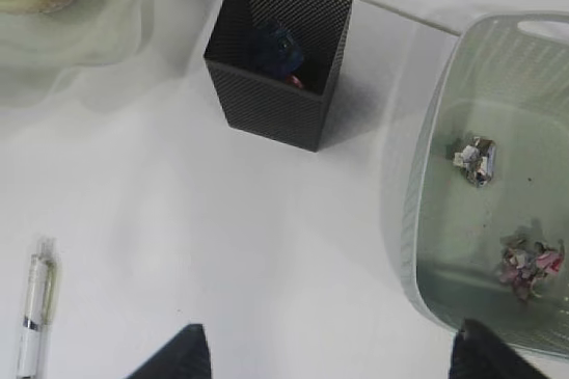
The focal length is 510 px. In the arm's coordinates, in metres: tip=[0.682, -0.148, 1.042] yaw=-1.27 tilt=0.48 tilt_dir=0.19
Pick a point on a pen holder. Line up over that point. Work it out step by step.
Pen holder: pixel (266, 106)
Where the gripper would land: (303, 281)
Error right in the image ≈ -0.024 m
Error up in the image ≈ 0.115 m
Image right, in the arm's axes = (cos(yaw), sin(yaw)) = (cos(-1.27), sin(-1.27)) = (0.296, -0.955)
Image up, in the arm's axes = (-sin(yaw), cos(yaw)) = (0.955, 0.296)
Move = error right × image right + error up × image up = -0.024 × (0.296, -0.955) + 0.115 × (0.955, 0.296) = (0.103, 0.057) m
Target = tip + move = (0.682, -0.148) + (0.103, 0.057) = (0.785, -0.091) m
Distance to move = √(0.103² + 0.057²) = 0.118 m
Lined up before moving (within 0.02 m)? 0.118 ≥ 0.02, so no
